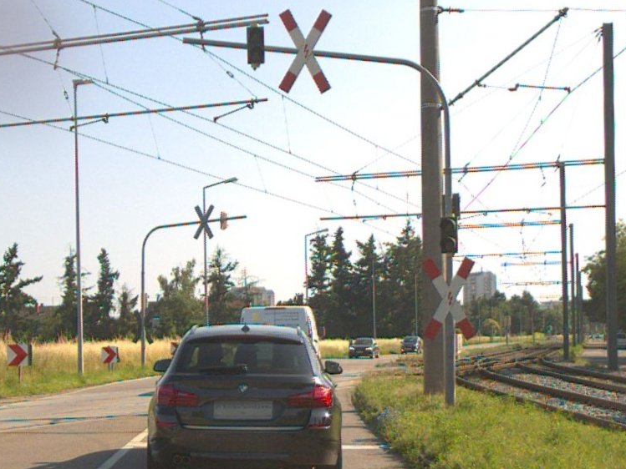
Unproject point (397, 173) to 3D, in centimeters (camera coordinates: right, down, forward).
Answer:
(330, -228, 5323)

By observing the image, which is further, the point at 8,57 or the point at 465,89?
the point at 8,57

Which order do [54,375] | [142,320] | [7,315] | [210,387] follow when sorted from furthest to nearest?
[142,320], [54,375], [7,315], [210,387]

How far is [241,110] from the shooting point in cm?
2812

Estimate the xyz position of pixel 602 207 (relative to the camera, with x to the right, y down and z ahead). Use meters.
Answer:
(10.87, -0.96, 51.53)

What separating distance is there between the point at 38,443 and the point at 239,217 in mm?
33735

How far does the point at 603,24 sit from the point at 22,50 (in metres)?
28.4

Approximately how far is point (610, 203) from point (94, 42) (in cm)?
2749

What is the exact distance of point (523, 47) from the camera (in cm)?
2526

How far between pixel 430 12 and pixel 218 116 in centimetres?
532

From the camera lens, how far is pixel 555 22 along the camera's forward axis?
997 inches

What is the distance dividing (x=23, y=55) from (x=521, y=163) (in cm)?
2650

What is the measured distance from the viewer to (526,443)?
13.9m

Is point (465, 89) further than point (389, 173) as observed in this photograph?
No

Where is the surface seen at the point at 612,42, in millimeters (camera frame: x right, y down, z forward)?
(11240, -6867, 51965)

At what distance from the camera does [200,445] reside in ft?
38.4

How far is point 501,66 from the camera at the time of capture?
25.2 meters

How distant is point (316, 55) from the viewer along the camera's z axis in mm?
21059

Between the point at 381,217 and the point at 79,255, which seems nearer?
the point at 79,255

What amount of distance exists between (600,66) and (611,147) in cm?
293

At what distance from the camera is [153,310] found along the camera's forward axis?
5111 cm

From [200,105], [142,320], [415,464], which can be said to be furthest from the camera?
[142,320]

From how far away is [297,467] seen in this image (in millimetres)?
12450
